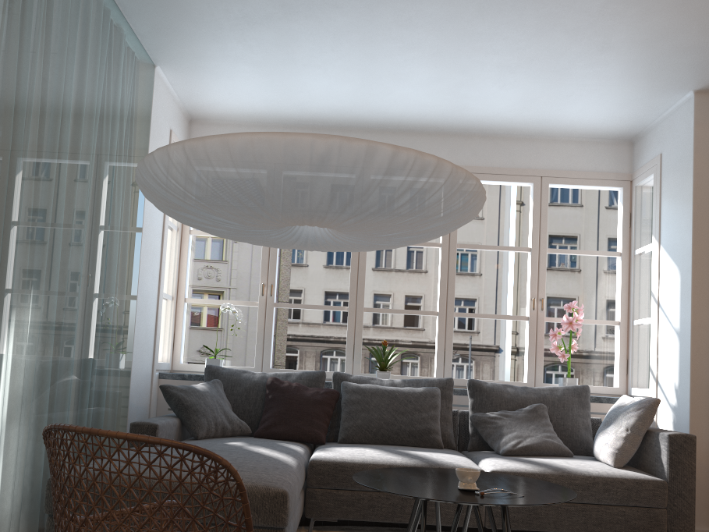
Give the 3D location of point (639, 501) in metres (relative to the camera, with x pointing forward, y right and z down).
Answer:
(3.58, 1.50, 1.24)

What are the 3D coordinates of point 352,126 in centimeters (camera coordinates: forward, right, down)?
(546, -1, -108)

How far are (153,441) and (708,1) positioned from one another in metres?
3.45

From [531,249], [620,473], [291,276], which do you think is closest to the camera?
[620,473]

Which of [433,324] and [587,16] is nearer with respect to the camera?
[587,16]

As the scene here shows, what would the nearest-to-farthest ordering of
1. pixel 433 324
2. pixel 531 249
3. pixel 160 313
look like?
pixel 160 313, pixel 531 249, pixel 433 324

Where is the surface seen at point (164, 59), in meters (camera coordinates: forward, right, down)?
(4.46, -1.20, -1.30)

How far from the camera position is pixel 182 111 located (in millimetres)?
5268

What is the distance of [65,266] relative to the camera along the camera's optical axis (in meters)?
3.22

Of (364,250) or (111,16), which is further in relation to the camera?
(111,16)

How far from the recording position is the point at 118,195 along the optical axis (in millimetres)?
3932

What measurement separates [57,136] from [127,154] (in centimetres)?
95

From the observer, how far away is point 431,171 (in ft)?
8.01

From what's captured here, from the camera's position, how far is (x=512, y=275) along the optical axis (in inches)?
1109

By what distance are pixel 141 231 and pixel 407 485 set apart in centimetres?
263

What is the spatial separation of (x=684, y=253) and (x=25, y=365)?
389cm

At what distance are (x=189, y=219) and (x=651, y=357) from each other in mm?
3458

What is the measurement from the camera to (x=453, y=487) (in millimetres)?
2492

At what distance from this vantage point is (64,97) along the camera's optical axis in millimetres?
3176

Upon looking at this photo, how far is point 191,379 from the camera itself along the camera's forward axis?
4.86 meters

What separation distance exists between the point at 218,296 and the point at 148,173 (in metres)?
61.4

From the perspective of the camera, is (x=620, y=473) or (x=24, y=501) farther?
(x=620, y=473)

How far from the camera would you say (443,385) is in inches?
181
